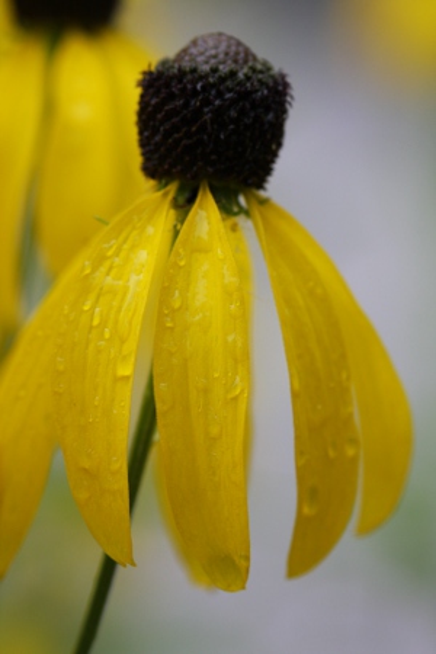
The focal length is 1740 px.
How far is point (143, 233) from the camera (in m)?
0.18
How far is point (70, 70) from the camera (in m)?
0.24
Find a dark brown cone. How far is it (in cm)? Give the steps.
Position in the image: (212, 115)
Edge pixels: (141, 151), (285, 77)
Apparent span = √((285 − 141)² + (151 − 77)²) = 162 px
Physical span ≈ 1.7 cm
Distance = focal length × physical span / apparent span = 1740 × 1.7 / 162 = 18.3 cm
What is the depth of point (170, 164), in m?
0.19
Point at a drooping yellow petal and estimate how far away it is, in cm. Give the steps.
Position in the image: (204, 394)
Edge pixels: (201, 188), (212, 583)
Apparent span = √((212 − 201)² + (583 − 188)²) = 395 px
Physical span ≈ 3.7 cm
Distance = focal length × physical span / apparent span = 1740 × 3.7 / 395 = 16.3 cm
